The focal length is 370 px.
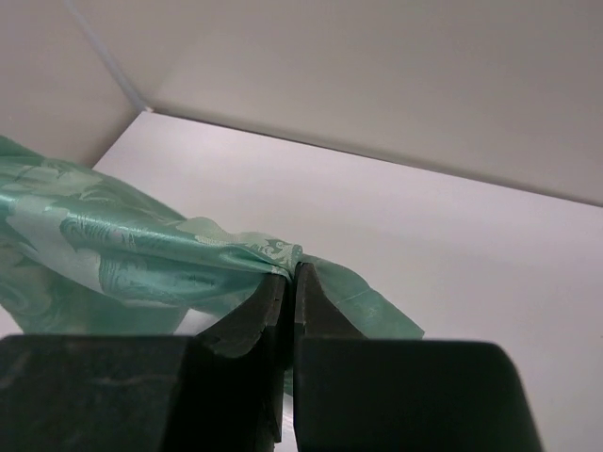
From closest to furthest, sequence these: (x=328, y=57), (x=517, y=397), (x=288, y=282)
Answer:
(x=517, y=397), (x=288, y=282), (x=328, y=57)

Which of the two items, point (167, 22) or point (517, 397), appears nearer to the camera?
point (517, 397)

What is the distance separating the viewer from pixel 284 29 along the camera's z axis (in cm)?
53.8

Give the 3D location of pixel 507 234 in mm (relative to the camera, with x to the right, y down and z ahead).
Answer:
(304, 17, 565)

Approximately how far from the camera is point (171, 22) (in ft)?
2.033

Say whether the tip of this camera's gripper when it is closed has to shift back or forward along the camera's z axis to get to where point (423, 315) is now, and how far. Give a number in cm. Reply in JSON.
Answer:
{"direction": "forward", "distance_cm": 36.5}

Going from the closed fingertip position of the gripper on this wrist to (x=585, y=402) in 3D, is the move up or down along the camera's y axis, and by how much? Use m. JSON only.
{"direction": "down", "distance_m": 0.194}

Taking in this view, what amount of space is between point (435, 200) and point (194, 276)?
0.534m

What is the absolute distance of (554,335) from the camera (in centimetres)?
47.9

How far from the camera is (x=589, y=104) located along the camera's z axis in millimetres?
446

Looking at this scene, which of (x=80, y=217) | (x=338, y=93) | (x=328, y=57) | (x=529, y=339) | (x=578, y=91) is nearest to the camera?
(x=80, y=217)

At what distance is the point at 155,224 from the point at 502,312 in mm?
498

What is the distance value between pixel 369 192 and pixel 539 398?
376 mm

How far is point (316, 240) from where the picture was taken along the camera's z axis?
0.604 meters

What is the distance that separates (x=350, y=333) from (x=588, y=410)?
0.515m

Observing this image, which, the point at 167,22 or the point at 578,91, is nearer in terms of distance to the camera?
the point at 578,91

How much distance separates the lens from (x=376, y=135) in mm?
647

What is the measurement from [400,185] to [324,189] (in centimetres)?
13.3

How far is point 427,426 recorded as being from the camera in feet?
0.094

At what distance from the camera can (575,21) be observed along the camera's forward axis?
379 mm

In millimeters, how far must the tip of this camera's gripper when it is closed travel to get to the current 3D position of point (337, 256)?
438

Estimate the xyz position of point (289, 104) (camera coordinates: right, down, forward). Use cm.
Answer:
(-3.7, -21.6, 67.5)

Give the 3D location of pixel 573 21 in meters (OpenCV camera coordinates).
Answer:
(0.273, -0.210, 0.380)

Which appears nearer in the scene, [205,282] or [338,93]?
[205,282]

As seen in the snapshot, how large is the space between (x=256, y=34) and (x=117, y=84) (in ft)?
1.419

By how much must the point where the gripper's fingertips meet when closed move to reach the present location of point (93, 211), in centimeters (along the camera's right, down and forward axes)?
(-8.4, -2.4, 0.3)

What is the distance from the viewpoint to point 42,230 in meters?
0.158
